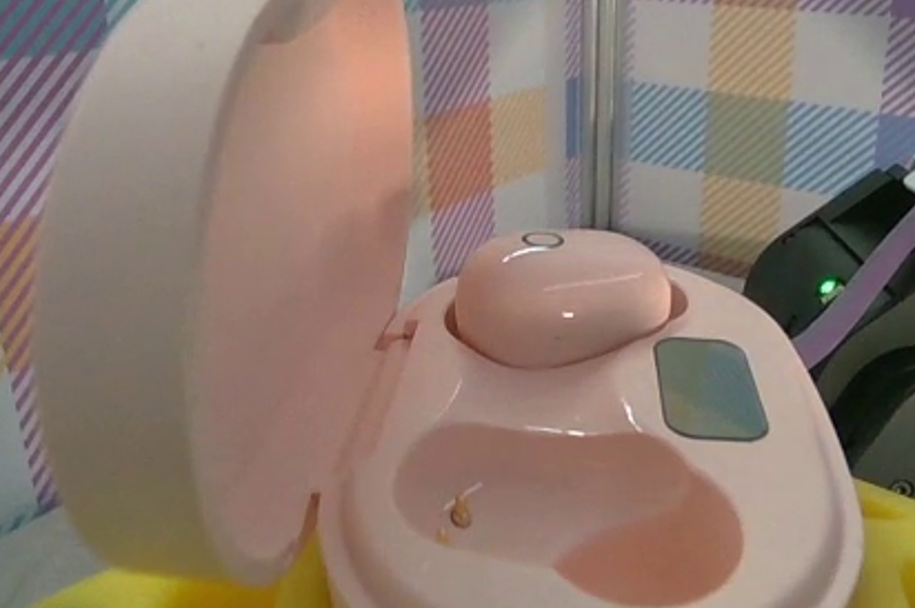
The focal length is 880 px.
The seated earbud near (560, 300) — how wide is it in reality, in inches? 0.8 in.
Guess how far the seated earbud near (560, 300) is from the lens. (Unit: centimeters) 8.1 cm.
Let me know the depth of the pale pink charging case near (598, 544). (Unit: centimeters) 6.4 cm.
